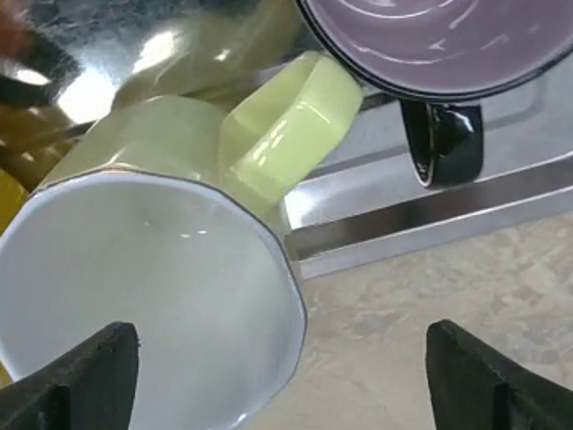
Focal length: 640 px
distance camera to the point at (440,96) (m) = 0.169
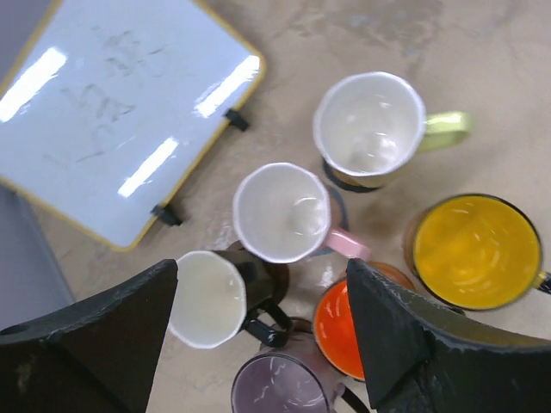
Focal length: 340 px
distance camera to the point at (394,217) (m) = 0.356
